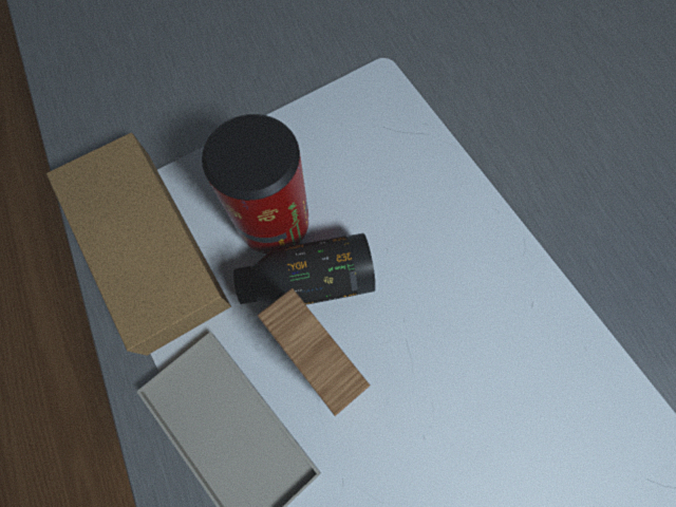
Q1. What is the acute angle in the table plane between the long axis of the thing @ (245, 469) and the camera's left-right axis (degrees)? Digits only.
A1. 49

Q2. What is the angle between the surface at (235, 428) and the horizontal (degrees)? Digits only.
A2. 0

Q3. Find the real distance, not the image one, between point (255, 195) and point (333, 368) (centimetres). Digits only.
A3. 12.0

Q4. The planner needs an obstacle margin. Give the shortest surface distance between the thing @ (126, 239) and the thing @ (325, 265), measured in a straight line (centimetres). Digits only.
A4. 1.2

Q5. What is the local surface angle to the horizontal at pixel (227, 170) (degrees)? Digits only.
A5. 0

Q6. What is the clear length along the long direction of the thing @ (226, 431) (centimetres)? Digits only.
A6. 13.9

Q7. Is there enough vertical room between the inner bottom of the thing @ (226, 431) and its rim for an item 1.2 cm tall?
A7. No

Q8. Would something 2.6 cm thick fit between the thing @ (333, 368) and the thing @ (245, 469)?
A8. Yes

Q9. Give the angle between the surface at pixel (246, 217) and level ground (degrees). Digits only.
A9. 90

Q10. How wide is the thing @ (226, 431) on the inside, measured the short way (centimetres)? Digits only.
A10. 6.9

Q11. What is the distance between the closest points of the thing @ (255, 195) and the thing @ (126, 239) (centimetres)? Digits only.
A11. 3.7

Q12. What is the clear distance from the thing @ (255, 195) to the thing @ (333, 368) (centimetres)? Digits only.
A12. 6.1

